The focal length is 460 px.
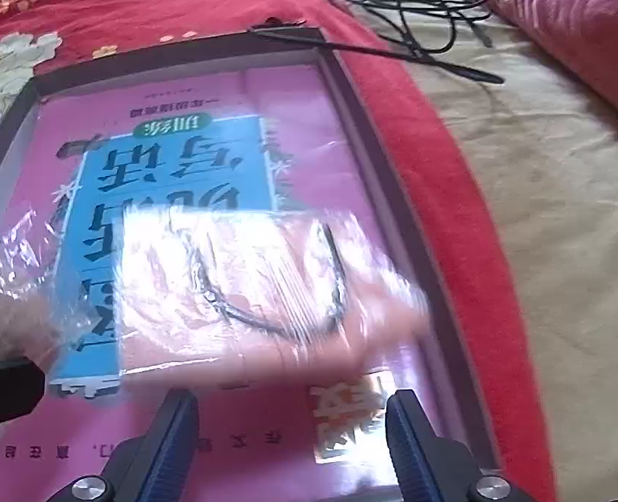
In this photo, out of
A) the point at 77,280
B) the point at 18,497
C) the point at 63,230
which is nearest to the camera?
the point at 18,497

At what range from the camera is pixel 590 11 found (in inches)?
11.27

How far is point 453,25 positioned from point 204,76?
235 mm

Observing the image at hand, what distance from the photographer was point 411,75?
330 mm

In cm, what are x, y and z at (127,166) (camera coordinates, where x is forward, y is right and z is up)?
(25.2, -10.6, 5.1)

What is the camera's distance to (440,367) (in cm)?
16.2

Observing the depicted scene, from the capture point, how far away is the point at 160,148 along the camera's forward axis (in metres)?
0.261

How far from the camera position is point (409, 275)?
18.5 centimetres

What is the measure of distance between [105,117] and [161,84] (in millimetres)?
48

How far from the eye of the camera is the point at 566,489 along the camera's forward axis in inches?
5.70

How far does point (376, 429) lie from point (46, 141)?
0.275m

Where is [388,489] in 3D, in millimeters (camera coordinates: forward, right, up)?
(139, 28, -81)

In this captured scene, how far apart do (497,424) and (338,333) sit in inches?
2.90

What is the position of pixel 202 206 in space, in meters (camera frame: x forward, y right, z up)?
(0.227, -0.054, 0.023)

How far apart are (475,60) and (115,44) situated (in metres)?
0.334

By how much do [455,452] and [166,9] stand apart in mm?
497

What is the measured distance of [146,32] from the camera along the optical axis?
0.392 metres

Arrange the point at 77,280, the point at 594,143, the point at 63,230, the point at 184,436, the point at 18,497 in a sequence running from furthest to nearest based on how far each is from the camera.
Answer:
the point at 594,143, the point at 63,230, the point at 77,280, the point at 18,497, the point at 184,436

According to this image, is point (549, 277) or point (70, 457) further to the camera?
point (549, 277)

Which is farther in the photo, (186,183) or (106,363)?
(186,183)

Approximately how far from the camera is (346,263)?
16.7 cm

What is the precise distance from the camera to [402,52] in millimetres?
359

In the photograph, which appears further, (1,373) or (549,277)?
(549,277)
